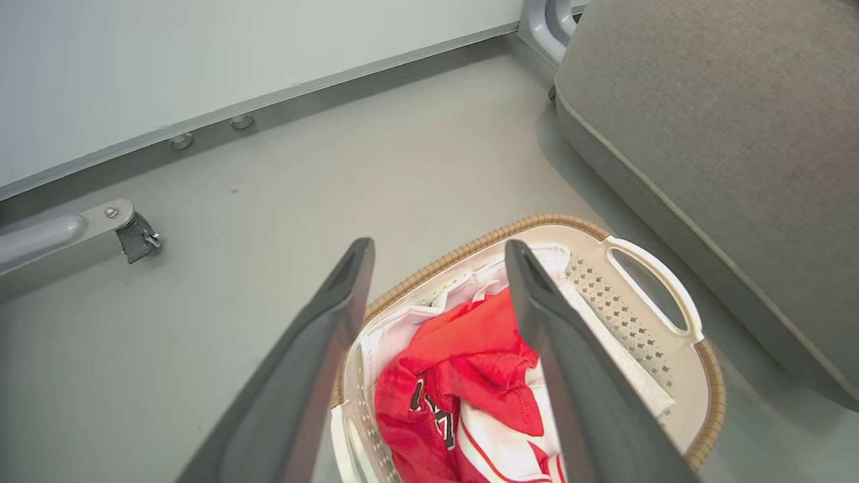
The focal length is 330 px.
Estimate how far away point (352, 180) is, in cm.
52.5
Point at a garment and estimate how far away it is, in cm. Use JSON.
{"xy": [466, 359], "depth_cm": 29.1}
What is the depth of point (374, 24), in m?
0.499
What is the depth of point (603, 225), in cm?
49.9
